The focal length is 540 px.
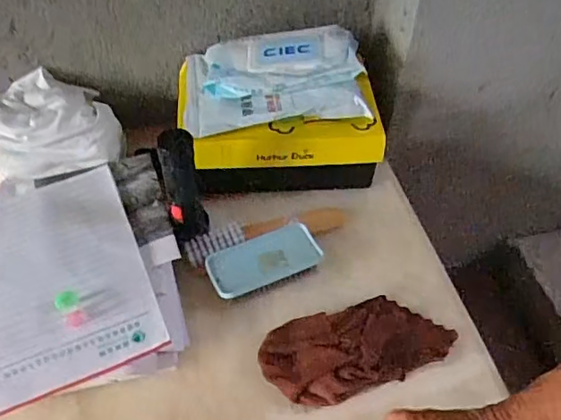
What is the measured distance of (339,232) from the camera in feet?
2.219

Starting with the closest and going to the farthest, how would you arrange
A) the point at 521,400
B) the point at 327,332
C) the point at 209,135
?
the point at 521,400
the point at 327,332
the point at 209,135

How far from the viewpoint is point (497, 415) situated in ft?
1.155

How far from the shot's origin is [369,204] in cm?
72.2

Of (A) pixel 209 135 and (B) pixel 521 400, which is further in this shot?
(A) pixel 209 135

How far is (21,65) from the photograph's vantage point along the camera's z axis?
2.380 feet

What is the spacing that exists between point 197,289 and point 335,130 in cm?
25.4

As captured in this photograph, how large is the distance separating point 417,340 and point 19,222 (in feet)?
1.542

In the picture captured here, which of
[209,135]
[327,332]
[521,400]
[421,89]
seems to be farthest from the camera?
[421,89]

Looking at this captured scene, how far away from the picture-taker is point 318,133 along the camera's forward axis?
26.23 inches

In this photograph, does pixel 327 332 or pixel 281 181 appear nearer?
pixel 327 332

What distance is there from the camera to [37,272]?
0.588 metres

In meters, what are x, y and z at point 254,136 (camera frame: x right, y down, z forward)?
(-0.031, -0.090, 0.658)

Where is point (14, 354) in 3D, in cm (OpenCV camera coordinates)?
(-26.1, 14.2, 53.3)

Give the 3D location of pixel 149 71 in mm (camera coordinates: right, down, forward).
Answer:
(-181, -193, 750)

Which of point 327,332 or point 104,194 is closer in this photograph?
point 327,332

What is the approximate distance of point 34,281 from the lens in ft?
1.913

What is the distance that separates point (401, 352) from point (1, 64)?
624 mm

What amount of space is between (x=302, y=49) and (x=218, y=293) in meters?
0.314

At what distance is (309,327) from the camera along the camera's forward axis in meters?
0.578

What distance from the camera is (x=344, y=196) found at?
0.729 meters

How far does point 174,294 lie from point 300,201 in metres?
0.212

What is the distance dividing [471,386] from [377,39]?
0.561m
